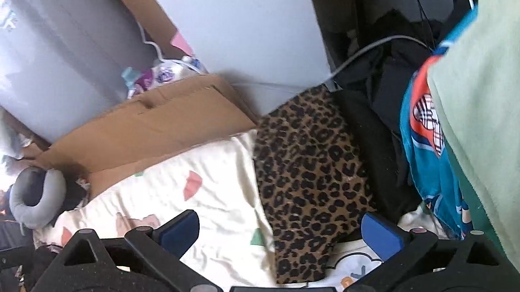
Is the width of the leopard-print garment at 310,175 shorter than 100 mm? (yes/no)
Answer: no
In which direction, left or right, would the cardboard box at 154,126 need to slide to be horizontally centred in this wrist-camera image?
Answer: right
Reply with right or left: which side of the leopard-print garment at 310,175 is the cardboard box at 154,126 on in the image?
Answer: left
